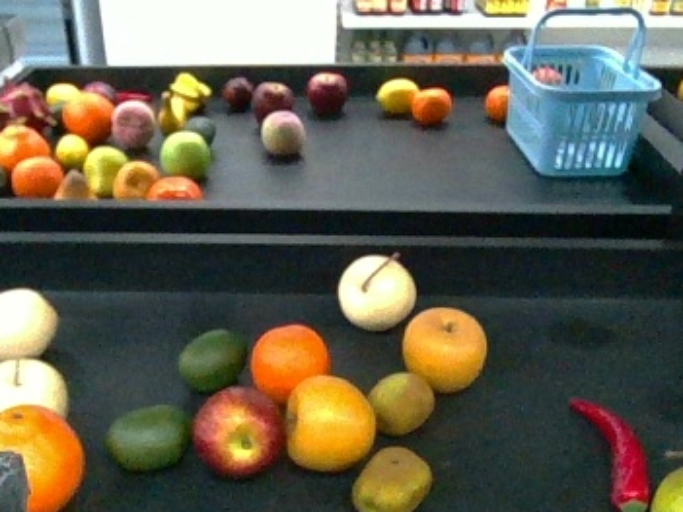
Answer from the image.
So how much further back is the surface at (561, 69) than the surface at (339, 382), then?
Answer: Something like 95.2 cm.
So how much further back is the surface at (547, 94) than the surface at (2, 328), then?
Answer: Something like 53.0 cm.
So how much further back is the surface at (549, 357) than the surface at (296, 489), then?
Answer: Something like 19.4 cm.
Does the gap between the lens and the surface at (629, 495) exceed 50 cm?
Answer: Yes
What is the Euclidean distance between the surface at (549, 357) and the surface at (296, 489)?
Answer: 34.4 cm
Calculate the distance from the surface at (561, 69) to the surface at (339, 382).
Answer: Around 116.8 cm.
